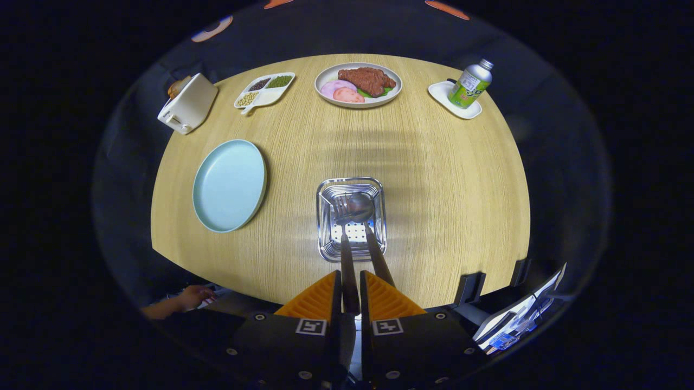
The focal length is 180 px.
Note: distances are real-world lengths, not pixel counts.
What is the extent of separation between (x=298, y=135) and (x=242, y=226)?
0.777 ft

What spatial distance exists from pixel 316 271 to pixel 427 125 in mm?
385

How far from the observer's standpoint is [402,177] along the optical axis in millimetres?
299

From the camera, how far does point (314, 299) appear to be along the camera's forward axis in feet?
0.313

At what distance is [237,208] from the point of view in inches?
11.69

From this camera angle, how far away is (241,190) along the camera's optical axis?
0.302 m

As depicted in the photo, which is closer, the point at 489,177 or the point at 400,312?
the point at 400,312

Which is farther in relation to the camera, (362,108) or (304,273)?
(362,108)

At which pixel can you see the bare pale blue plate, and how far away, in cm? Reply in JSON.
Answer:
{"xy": [229, 185], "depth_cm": 30.5}

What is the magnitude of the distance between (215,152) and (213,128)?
14.2 cm

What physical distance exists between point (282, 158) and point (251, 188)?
0.291 feet

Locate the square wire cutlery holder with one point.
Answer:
(323, 238)

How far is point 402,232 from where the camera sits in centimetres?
28.7

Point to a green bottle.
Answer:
(470, 84)

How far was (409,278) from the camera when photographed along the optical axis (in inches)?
10.79

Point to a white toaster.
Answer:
(187, 103)

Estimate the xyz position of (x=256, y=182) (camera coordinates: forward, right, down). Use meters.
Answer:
(0.299, -0.179, -0.041)

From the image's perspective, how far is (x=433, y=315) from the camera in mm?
65

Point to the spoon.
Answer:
(360,206)

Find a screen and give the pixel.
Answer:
(520, 319)

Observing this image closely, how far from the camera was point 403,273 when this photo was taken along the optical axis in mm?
276

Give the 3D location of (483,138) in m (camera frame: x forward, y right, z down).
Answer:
(0.300, 0.303, -0.168)
